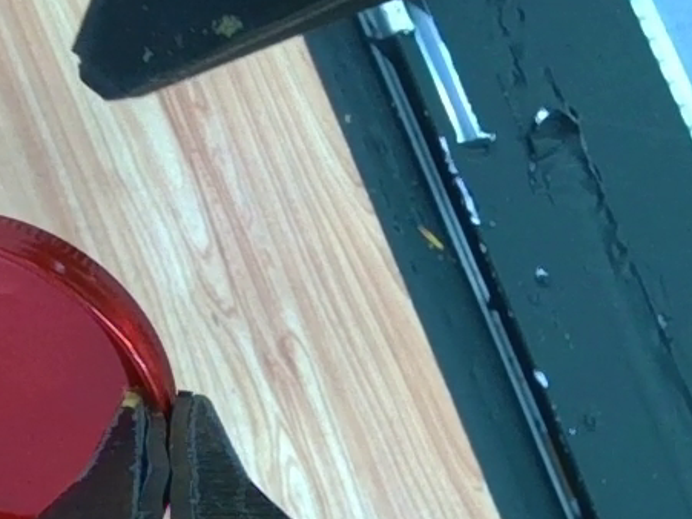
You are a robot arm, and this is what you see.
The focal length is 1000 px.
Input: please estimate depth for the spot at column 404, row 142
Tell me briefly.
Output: Maybe 452 mm.
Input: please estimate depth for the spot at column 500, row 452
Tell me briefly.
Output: Maybe 434 mm.
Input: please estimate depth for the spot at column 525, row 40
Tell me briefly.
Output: Maybe 463 mm.
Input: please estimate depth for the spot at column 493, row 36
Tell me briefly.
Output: Maybe 458 mm.
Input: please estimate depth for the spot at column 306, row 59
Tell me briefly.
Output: Maybe 428 mm.
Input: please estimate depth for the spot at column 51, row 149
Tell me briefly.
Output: Maybe 378 mm.
